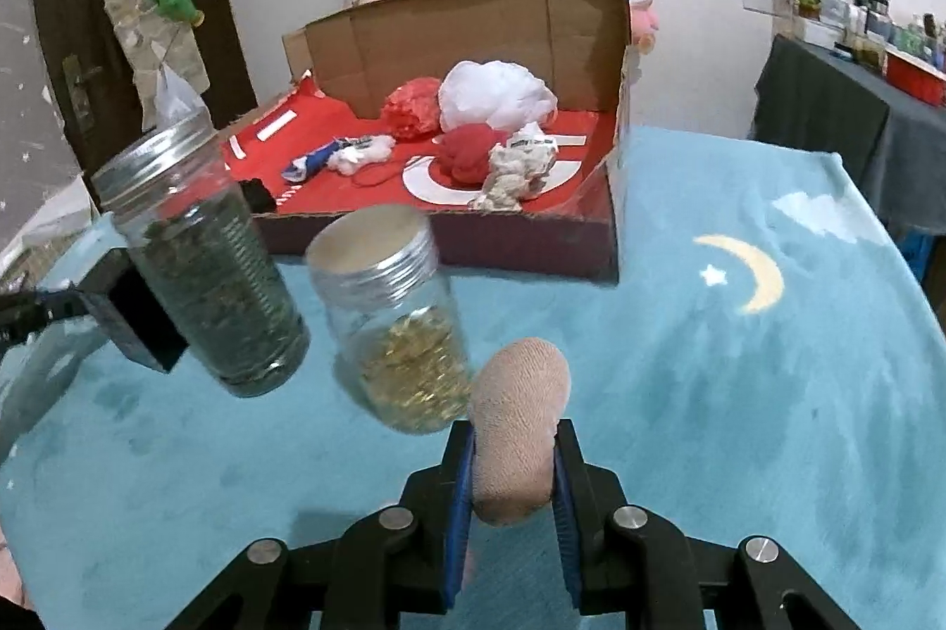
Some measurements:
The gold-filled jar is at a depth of 13.3 cm.
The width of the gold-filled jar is 4.2 cm.
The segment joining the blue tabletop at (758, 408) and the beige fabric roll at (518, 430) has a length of 11.0 cm.
